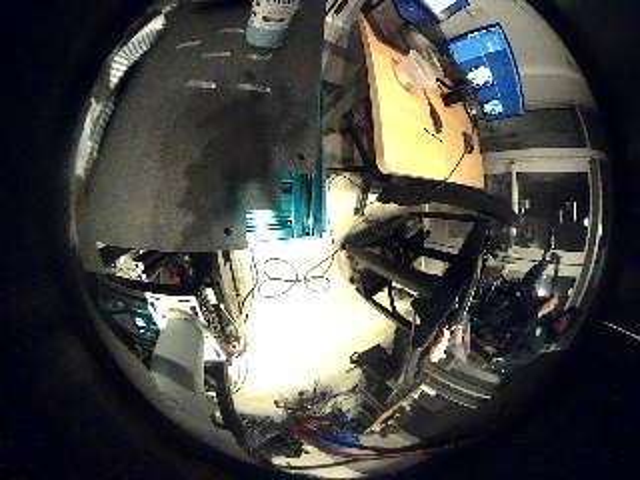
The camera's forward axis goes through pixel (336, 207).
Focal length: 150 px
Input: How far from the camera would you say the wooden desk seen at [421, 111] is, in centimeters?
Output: approx. 38.1 cm
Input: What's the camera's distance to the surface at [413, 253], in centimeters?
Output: approx. 127.7 cm
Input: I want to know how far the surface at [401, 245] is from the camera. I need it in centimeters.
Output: approx. 117.5 cm
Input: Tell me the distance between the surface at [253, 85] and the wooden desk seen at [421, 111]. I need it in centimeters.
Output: approx. 44.9 cm
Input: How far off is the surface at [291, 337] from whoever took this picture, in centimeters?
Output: approx. 96.6 cm
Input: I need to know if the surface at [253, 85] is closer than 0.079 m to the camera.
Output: no
